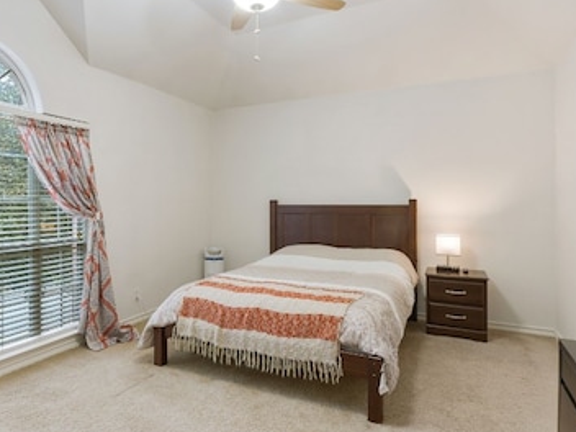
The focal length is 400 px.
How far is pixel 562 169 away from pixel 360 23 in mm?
2212

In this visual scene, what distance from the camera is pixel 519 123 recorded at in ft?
13.7

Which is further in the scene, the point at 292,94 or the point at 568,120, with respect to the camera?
the point at 292,94

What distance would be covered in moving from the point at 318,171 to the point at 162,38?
2.30 m

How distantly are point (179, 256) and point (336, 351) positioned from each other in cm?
276

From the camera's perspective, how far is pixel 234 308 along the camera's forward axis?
2715mm

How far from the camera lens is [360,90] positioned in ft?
15.3

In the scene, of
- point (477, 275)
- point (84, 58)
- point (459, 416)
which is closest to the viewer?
point (459, 416)

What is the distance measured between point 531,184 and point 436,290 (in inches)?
54.5

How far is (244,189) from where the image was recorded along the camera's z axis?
519cm

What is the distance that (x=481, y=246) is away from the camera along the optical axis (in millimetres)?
4337

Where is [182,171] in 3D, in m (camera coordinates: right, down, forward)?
(-1.33, -0.56, 4.70)

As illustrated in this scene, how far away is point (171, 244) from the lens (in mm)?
4528

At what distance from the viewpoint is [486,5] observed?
3.50 metres

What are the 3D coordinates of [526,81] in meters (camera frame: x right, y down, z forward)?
(2.23, -1.31, 4.15)

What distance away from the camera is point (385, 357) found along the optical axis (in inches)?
94.4

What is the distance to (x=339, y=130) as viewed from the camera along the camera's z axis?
15.7 feet

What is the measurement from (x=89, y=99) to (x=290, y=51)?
2.14m

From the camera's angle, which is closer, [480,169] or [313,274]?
[313,274]

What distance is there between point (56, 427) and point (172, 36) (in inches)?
131

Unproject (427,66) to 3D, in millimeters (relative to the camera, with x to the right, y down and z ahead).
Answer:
(1367, -1532, 4227)

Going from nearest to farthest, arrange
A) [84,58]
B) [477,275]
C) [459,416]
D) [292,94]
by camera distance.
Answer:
[459,416] → [84,58] → [477,275] → [292,94]

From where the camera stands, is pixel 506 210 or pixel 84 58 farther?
pixel 506 210
